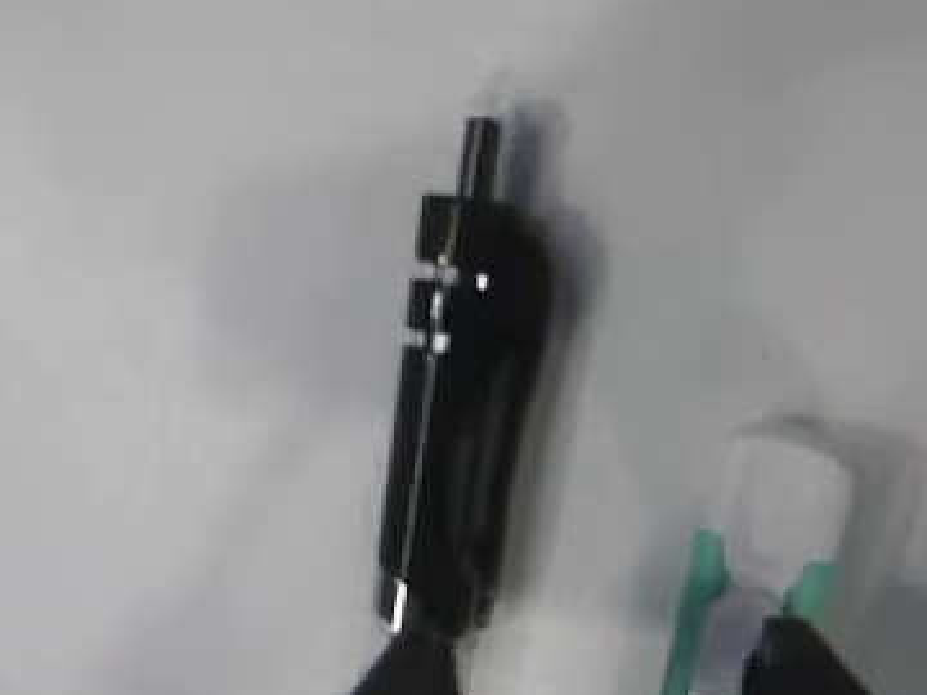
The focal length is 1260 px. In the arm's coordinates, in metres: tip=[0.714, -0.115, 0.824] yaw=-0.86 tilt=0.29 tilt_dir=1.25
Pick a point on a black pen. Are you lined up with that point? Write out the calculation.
Black pen: at (457, 446)
Spot straight below the gripper: (620, 574)
Offset right in the image ≈ -0.017 m
Offset up in the image ≈ 0.016 m
Image right, in the arm's axes = (cos(yaw), sin(yaw)) = (cos(-0.86), sin(-0.86)) = (0.652, -0.758)
Image up, in the arm's axes = (-sin(yaw), cos(yaw)) = (0.758, 0.652)
Move = offset right * image right + offset up * image up = -0.017 * (0.652, -0.758) + 0.016 * (0.758, 0.652) = (0.001, 0.023) m
Target = tip + move = (0.714, -0.115) + (0.001, 0.023) = (0.715, -0.092) m
Length of the move = sqrt(0.001^2 + 0.023^2) = 0.023 m
Lined up (within 0.02 m)? 0.023 >= 0.02, so no
